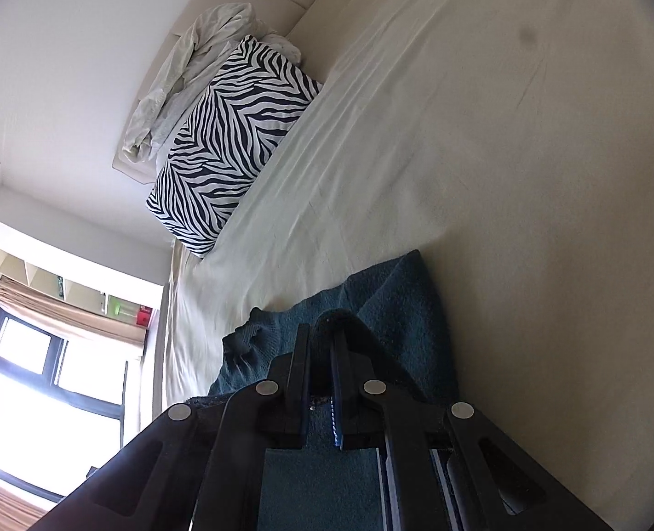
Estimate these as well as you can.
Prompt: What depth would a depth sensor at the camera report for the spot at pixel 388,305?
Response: 6.8 in

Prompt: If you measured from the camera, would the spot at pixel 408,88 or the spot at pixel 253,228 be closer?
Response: the spot at pixel 408,88

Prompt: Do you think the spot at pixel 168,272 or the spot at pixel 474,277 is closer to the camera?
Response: the spot at pixel 474,277

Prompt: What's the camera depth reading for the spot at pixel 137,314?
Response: 82.4 in

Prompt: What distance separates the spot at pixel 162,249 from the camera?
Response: 81.4 in

